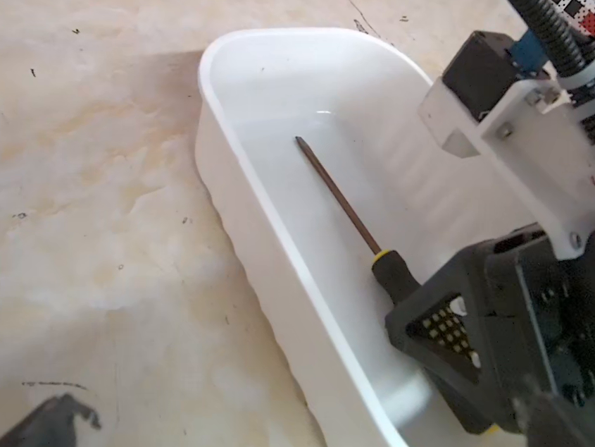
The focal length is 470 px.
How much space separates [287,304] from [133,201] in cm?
10.8

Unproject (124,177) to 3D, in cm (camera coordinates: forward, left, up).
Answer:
(26.7, 9.7, 2.6)

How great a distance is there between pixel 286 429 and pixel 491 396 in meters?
0.089

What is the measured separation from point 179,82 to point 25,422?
0.272 meters

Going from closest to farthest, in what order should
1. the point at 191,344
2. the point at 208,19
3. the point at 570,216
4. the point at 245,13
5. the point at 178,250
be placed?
the point at 570,216, the point at 191,344, the point at 178,250, the point at 208,19, the point at 245,13

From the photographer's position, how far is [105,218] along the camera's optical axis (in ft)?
0.820

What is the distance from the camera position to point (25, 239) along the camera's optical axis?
229 millimetres

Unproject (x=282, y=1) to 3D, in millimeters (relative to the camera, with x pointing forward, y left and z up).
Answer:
(447, 15, 207)

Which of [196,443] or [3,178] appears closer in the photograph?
[196,443]

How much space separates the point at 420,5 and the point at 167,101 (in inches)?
15.16

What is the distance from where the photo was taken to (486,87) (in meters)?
0.193

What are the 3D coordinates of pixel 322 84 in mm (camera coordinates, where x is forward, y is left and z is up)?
(340, -18, 97)

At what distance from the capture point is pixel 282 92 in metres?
0.326

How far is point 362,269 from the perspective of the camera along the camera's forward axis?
11.41 inches

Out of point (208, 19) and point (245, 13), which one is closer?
point (208, 19)

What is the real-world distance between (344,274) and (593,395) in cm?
13.5

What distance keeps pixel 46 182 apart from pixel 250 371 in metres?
0.139

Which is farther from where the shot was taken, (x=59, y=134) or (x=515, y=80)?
(x=59, y=134)

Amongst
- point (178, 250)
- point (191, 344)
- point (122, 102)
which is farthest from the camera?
point (122, 102)

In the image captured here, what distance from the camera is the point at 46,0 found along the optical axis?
33.0 cm

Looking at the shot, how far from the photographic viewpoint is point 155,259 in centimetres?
24.7

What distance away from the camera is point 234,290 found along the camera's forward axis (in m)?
0.252

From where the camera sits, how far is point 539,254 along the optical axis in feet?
0.572
